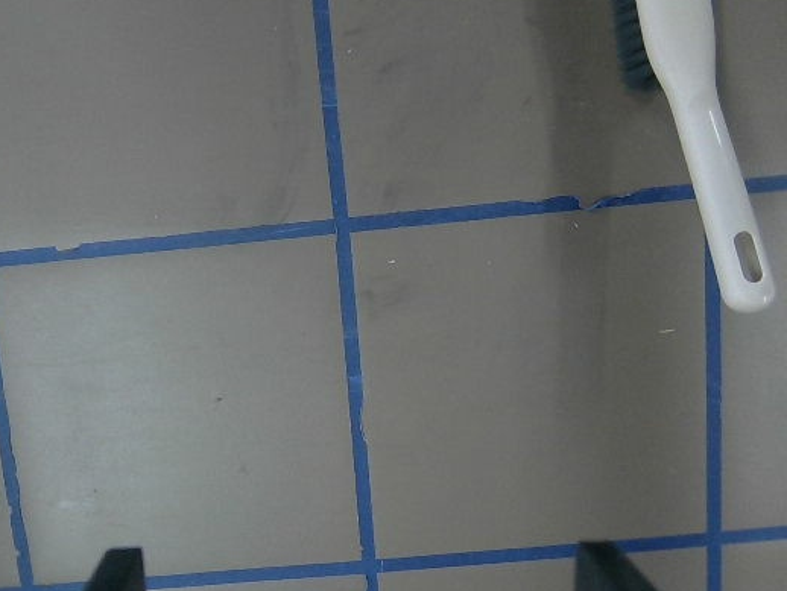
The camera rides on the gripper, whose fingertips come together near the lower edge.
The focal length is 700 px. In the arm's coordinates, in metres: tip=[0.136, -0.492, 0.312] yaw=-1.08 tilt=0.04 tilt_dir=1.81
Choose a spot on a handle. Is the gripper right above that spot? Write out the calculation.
Handle: at (745, 275)
Going straight down, the gripper lands at: (341, 352)
Error right in the image ~ 0.215 m
Error up in the image ~ 0.052 m
Image right, in the arm's axes = (cos(yaw), sin(yaw)) = (cos(-1.08), sin(-1.08)) = (0.471, -0.882)
Image up, in the arm's axes = (-sin(yaw), cos(yaw)) = (0.882, 0.471)
Move = error right * image right + error up * image up = 0.215 * (0.471, -0.882) + 0.052 * (0.882, 0.471) = (0.147, -0.165) m
New position = tip + move = (0.136, -0.492) + (0.147, -0.165) = (0.283, -0.657) m
Length of the move = sqrt(0.147**2 + (-0.165)**2) = 0.221 m
Lined up (within 0.02 m)? 0.221 >= 0.02, so no
